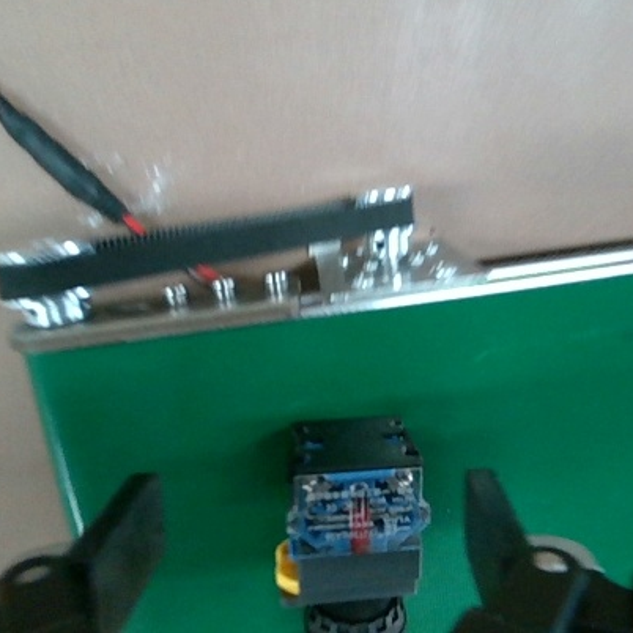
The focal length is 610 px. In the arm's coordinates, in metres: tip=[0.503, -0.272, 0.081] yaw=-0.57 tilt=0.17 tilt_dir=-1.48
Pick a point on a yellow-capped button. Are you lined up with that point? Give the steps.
Yellow-capped button: pixel (358, 514)
Spot straight below the gripper: (314, 492)
Gap right in the picture ≈ 0.011 m
Gap up in the picture ≈ -0.002 m
Picture right, in the arm's axes = (cos(yaw), sin(yaw)) = (cos(-0.57), sin(-0.57)) = (0.842, -0.540)
Picture up, in the arm's axes = (-sin(yaw), cos(yaw)) = (0.540, 0.842)
Move = gap right * picture right + gap up * picture up = 0.011 * (0.842, -0.540) + (-0.002) * (0.540, 0.842) = (0.008, -0.008) m
Target = tip + move = (0.503, -0.272) + (0.008, -0.008) = (0.511, -0.280) m
Distance to move = sqrt(0.008^2 + (-0.008)^2) = 0.011 m
Lined up (within 0.02 m)? 0.011 < 0.02, so yes
